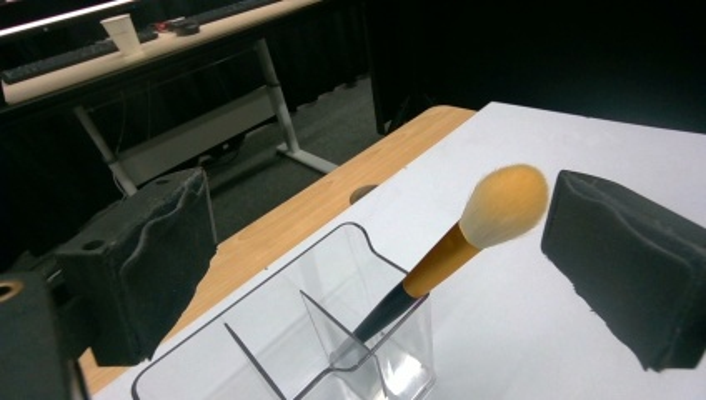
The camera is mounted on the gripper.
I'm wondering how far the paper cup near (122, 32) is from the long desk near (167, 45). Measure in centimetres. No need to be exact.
14
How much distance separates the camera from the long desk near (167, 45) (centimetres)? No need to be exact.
99
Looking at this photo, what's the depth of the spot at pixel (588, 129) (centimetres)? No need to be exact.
42
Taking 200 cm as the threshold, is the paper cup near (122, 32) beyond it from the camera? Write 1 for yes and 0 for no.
0
